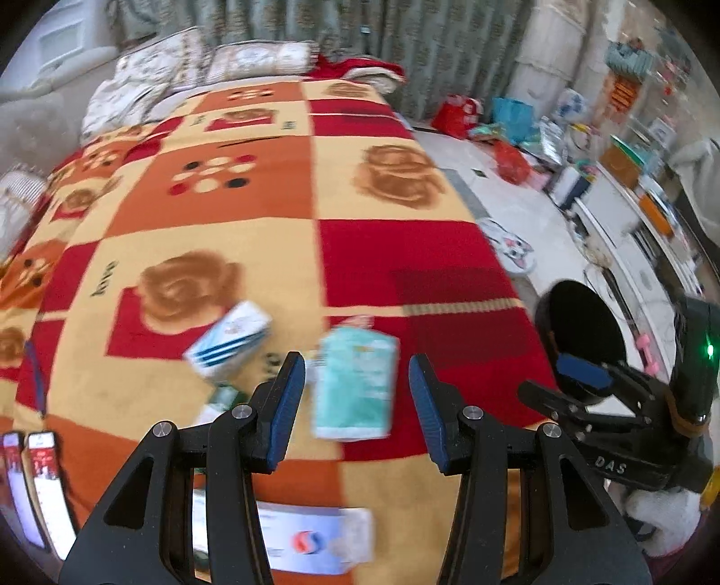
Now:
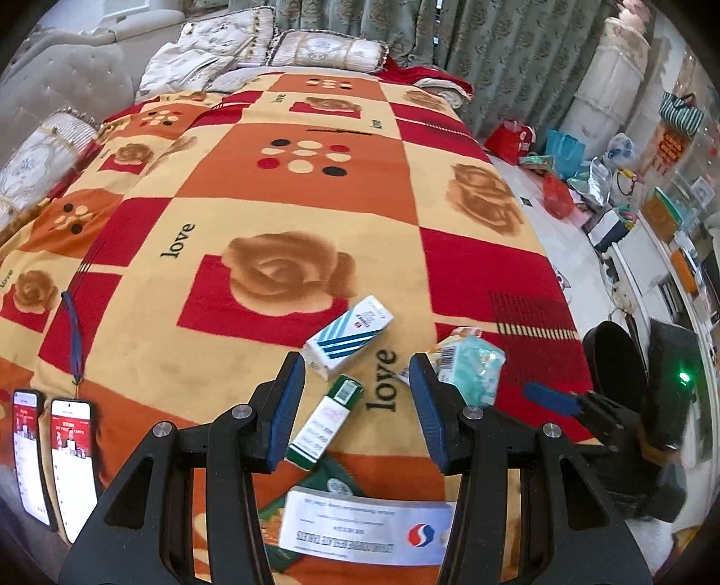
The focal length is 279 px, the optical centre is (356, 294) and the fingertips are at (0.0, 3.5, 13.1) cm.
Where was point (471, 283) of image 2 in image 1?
[372, 267]
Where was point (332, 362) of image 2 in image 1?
[208, 370]
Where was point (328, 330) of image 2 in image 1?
[204, 341]
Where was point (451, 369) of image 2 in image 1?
[326, 366]
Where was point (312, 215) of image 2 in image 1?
[211, 231]
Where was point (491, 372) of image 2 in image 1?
[377, 364]
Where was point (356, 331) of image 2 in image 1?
[228, 338]
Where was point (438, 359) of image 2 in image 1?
[315, 356]
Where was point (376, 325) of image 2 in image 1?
[248, 329]
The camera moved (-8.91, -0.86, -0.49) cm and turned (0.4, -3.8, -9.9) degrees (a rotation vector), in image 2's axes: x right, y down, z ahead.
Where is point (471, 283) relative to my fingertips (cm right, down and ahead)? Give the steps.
In image 1: (372, 267)
Lens distortion: too large to triangulate
Depth by eye ≈ 29.6 cm
Right of the camera ≈ 13.1 cm
Down from the camera ≈ -1.3 cm
From the fingertips = (right, down, depth) − fingertips = (13.1, -1.3, 29.6) − (0.0, 3.5, 13.1) = (13.1, -4.8, 16.5) cm
Is that point where the fingertips would close? no
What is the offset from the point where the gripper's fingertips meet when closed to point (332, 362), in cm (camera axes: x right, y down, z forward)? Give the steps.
In image 1: (208, 370)
Lens distortion: too large to triangulate
Depth by eye ≈ 19.1 cm
Right of the camera = (x − centre x) × depth / focal length = (332 − 356) × 19.1 / 279 = -1.6 cm
Down from the camera = (y − centre y) × depth / focal length = (362 − 294) × 19.1 / 279 = 4.7 cm
From the fingertips = (right, down, depth) − fingertips = (-1.6, 4.7, 19.1) − (0.0, 3.5, 13.1) = (-1.6, 1.2, 6.0) cm
Is that point where the fingertips would close? no
